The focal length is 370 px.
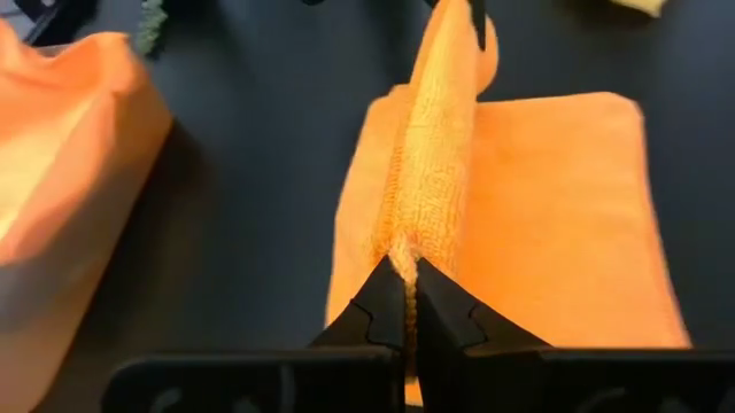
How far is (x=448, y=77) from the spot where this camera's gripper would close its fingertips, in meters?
0.094

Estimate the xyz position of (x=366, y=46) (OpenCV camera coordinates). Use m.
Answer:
(-0.003, -0.142, 0.321)

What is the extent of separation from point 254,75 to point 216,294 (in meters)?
0.200

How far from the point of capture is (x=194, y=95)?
33.2cm

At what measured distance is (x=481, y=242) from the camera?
21.1 centimetres

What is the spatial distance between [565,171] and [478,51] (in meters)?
0.091

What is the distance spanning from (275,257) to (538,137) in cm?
18.6

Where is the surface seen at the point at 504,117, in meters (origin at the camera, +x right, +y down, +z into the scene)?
(0.092, -0.063, 0.253)

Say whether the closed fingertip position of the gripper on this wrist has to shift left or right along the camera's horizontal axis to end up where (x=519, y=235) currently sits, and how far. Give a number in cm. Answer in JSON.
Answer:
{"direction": "right", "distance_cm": 7.4}

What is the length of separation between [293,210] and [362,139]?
71 millimetres

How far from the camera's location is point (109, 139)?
0.251 m

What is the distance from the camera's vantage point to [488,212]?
21.9 centimetres

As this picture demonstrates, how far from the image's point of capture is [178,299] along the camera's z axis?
23.3 cm

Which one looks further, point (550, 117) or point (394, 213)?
point (550, 117)

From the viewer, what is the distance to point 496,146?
9.53 inches

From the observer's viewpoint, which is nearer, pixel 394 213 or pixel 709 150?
pixel 394 213

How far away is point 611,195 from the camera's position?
211 mm

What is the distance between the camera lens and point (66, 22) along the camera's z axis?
1.429 ft

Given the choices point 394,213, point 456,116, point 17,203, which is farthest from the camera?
point 17,203

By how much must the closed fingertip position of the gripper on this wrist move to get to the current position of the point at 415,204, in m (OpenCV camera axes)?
(0.005, -0.021, 0.017)

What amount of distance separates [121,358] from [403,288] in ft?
0.722

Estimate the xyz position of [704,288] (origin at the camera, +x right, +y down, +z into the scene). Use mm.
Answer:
(165, 39, 182)

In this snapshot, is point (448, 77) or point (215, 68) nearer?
point (448, 77)

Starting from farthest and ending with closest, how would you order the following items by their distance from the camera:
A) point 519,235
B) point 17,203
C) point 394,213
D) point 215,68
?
point 215,68, point 17,203, point 519,235, point 394,213

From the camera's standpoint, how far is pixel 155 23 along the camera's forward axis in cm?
38.9

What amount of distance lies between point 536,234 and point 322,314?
0.424 ft

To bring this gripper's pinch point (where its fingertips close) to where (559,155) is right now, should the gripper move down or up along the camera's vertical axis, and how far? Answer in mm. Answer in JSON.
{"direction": "up", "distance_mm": 53}
